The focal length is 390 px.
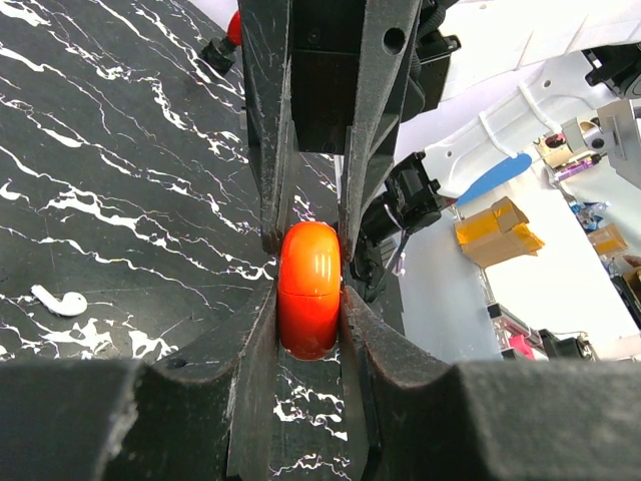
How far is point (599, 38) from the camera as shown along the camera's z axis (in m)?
0.30

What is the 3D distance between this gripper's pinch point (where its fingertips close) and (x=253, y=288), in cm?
24.6

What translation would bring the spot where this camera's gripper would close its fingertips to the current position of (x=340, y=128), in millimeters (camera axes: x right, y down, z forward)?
(15, -75, 45)

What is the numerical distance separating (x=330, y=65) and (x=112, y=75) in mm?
301

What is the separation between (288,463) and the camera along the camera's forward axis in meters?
0.32

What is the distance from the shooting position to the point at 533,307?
2205 millimetres

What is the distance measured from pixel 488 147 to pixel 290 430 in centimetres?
36.5

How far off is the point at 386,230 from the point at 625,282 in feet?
7.57

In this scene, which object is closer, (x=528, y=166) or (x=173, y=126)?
(x=173, y=126)

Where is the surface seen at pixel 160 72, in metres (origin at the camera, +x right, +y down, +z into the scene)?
(-0.169, -0.189, 0.432)

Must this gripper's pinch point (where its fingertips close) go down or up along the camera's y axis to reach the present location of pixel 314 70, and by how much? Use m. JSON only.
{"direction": "up", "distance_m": 0.094}

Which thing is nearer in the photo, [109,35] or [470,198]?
[109,35]

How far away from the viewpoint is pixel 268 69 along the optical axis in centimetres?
14.3

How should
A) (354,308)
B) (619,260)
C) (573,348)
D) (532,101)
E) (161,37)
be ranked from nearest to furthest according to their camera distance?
(354,308) → (532,101) → (161,37) → (573,348) → (619,260)

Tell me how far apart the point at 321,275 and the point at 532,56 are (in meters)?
0.30

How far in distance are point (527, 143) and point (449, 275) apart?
412 mm

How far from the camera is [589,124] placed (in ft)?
2.82

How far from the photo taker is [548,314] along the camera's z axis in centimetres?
214.8

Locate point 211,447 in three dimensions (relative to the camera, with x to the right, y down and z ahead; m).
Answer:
(-0.015, 0.031, 0.059)

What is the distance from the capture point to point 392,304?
572 millimetres

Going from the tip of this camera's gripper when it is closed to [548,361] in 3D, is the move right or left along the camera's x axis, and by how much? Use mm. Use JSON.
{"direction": "right", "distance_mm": 22}

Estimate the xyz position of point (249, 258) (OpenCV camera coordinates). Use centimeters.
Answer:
(-6.5, 1.5, 40.1)

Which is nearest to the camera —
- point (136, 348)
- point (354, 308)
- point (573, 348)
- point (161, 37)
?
point (354, 308)

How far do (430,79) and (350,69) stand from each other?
0.14 metres

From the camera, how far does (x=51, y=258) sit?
26.2cm

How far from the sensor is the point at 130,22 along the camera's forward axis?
1.420 ft
